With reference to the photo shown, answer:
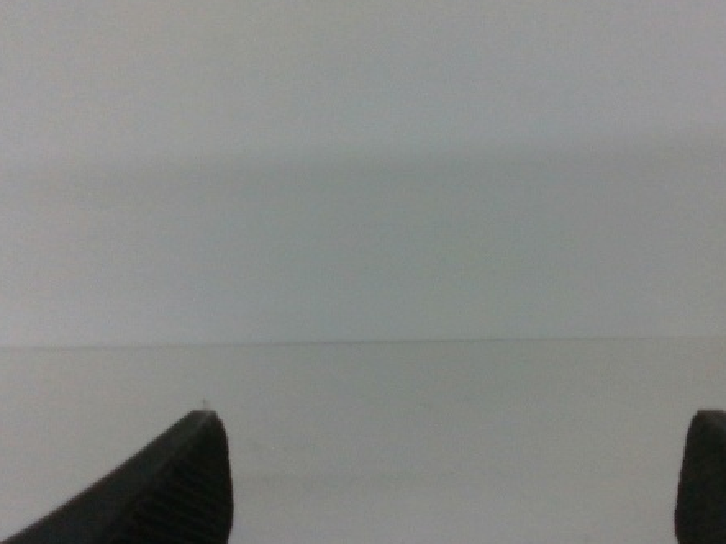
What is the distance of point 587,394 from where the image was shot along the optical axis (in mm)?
573

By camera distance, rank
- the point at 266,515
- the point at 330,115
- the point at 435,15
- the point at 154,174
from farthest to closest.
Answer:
the point at 154,174, the point at 330,115, the point at 435,15, the point at 266,515

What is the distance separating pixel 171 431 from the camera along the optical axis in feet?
0.362

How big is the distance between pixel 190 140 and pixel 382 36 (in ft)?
0.579

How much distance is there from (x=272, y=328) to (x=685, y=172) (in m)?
0.374

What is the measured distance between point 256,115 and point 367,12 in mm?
119

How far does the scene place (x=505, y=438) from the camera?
53.4cm

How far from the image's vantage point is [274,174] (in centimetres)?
61.2

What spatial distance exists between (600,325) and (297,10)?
0.358 metres

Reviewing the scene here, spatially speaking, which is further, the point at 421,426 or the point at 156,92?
the point at 156,92

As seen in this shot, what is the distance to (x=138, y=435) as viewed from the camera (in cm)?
58.1

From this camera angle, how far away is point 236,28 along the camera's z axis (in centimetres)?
56.6

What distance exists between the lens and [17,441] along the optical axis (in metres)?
0.591

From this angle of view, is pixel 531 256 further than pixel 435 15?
Yes

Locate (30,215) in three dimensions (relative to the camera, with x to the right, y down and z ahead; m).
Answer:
(-0.285, -0.049, 0.657)

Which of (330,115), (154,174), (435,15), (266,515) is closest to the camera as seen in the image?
(266,515)

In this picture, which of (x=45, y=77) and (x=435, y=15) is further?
(x=45, y=77)

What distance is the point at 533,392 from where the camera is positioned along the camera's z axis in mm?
580

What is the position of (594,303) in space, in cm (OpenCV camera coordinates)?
(19.8, 2.7, 62.4)

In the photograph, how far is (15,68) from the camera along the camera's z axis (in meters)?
0.602

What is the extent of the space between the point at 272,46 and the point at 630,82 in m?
0.271

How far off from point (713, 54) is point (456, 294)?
272 mm

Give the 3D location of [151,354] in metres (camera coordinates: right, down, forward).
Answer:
(-0.192, 0.075, 0.687)
